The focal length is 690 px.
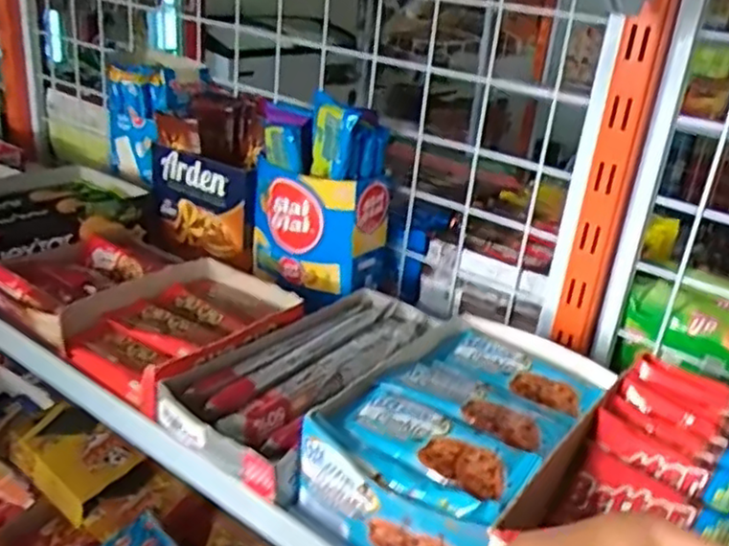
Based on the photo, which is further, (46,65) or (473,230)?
(46,65)

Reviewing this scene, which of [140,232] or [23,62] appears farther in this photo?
[23,62]

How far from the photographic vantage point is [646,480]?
41.6 centimetres

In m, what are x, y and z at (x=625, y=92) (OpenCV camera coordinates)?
(0.190, -0.132, 0.498)

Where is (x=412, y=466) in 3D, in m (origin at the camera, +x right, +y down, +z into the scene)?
(0.028, 0.111, 0.396)

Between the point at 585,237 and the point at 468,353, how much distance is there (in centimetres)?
13.4

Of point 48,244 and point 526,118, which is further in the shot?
point 526,118

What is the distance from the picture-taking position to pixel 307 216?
25.04 inches

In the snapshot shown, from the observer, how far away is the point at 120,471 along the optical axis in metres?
0.822

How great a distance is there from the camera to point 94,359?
1.823 ft

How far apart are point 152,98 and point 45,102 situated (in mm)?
378

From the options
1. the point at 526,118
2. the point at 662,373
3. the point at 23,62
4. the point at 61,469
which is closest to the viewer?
the point at 662,373

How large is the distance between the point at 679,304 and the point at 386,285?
0.923ft

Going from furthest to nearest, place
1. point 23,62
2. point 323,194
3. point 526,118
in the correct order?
point 526,118
point 23,62
point 323,194

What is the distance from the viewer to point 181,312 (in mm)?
609

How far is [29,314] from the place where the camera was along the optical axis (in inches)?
21.96

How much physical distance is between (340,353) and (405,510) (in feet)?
0.686

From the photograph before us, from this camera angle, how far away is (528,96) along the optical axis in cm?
219.5

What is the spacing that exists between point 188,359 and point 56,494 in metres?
0.421

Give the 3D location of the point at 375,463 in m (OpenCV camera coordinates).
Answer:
(0.007, 0.110, 0.399)

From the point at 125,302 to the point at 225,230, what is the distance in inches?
5.50

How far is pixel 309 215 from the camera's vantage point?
634mm

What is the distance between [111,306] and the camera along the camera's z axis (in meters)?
0.593
